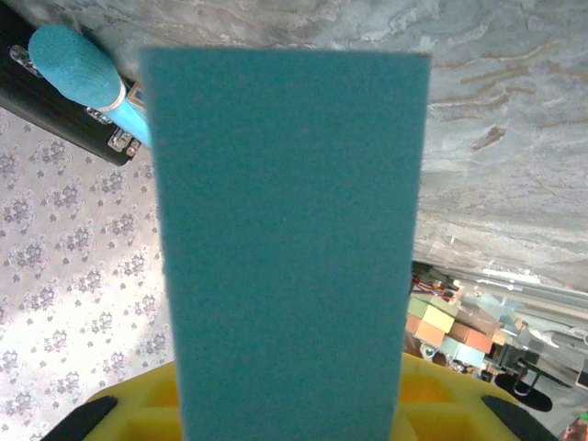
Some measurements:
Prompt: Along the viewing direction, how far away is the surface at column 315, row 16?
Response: It's about 5.1 inches away.

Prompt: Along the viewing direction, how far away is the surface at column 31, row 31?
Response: It's about 12.1 inches away.

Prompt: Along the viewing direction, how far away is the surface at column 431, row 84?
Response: It's about 5.3 inches away.

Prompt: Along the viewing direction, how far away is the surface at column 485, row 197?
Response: It's about 8.0 inches away.

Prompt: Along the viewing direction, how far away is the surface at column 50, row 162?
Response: It's about 26.9 inches away.

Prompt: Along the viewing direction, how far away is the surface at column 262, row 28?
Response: It's about 6.0 inches away.

